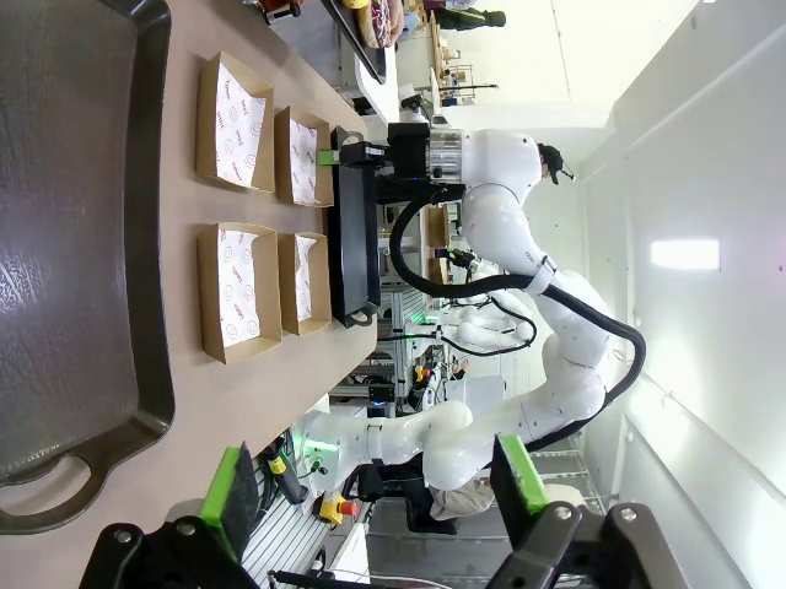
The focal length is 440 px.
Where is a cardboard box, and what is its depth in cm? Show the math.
Location: (265, 244)
Edges: (236, 224), (243, 359)
Apparent span = √((243 - 236)² + (359 - 224)²) = 135 px
Actual span ≈ 15.3 cm
Depth = focal length × actual span / apparent span = 440 × 15.3 / 135 = 49.9 cm
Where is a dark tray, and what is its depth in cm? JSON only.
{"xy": [86, 381], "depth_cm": 27.0}
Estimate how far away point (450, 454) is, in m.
0.917
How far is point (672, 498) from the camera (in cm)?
252.0
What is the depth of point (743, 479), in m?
1.729
